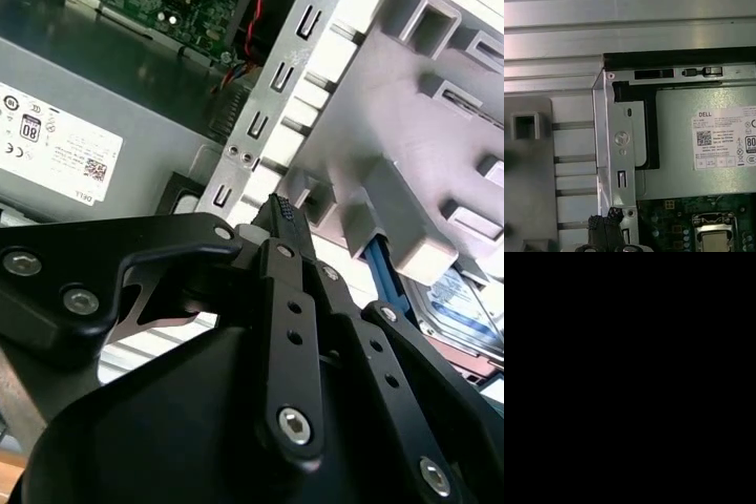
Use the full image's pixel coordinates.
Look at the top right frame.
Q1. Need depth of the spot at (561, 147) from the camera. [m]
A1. ~0.366 metres

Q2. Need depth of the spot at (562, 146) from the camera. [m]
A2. ~0.366 metres

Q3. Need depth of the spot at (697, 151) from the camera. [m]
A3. ~0.227 metres

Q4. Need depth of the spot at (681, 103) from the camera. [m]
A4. ~0.224 metres

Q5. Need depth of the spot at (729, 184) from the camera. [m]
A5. ~0.232 metres

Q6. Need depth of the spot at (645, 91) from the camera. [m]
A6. ~0.210 metres

